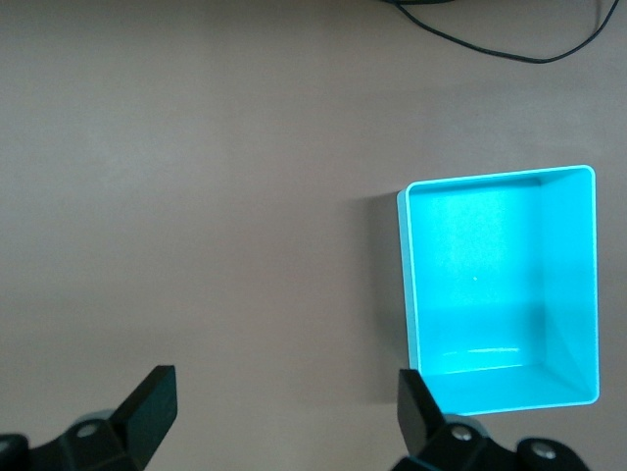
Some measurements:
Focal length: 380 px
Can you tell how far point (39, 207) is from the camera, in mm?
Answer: Around 581 mm
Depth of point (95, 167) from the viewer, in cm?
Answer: Around 57.4 cm
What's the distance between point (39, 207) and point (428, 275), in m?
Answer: Around 0.612 m
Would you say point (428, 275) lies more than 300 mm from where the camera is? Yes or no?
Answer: Yes
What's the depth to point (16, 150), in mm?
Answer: Around 571 mm
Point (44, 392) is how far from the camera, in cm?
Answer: Around 61.3 cm
